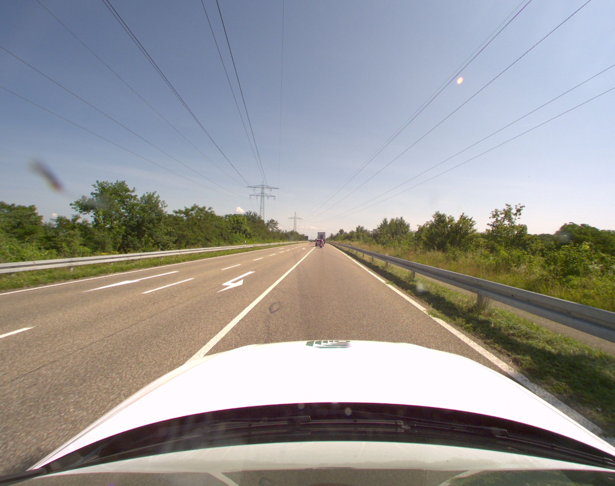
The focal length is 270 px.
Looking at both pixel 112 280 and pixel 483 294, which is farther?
pixel 112 280

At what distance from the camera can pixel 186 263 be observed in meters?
17.8

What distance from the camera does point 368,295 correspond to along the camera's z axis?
7209 millimetres

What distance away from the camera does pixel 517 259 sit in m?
10.7

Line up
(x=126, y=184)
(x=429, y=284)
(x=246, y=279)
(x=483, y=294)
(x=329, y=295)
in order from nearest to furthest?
(x=483, y=294) < (x=329, y=295) < (x=429, y=284) < (x=246, y=279) < (x=126, y=184)

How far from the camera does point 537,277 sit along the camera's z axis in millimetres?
8318

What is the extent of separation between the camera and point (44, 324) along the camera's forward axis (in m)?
5.18

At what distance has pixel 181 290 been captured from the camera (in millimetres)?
8294

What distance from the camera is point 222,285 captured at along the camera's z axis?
9.06 metres

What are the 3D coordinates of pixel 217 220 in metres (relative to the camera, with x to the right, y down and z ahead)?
(-15.97, -4.03, 49.75)

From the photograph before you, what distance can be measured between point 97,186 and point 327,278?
87.6ft

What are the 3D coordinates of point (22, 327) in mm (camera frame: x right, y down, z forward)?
(-4822, 1420, 5001)

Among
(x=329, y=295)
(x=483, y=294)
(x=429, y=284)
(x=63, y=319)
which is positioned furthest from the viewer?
(x=429, y=284)

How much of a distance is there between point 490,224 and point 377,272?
10.8 meters

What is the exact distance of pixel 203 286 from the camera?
8999 mm

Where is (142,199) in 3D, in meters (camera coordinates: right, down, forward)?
(-17.41, -4.53, 30.01)

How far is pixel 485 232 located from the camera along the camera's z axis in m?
17.9

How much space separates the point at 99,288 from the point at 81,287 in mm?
662

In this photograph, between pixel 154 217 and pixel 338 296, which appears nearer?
pixel 338 296

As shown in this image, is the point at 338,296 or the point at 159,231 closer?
the point at 338,296

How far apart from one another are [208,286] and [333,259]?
41.2 feet

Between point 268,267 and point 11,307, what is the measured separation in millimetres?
9649

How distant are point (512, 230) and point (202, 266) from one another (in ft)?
58.7
